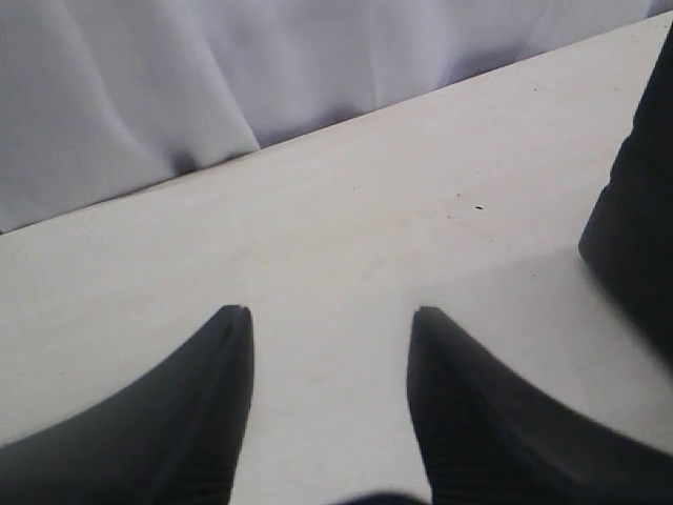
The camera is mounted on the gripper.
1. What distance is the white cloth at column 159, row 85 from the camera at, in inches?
17.1 in
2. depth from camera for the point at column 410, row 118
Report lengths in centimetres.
52.0 cm
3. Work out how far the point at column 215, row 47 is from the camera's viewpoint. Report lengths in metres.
0.427 m
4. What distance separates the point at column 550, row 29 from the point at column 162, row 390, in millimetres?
541 mm
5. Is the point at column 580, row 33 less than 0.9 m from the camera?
yes
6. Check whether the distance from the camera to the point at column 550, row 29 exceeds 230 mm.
yes
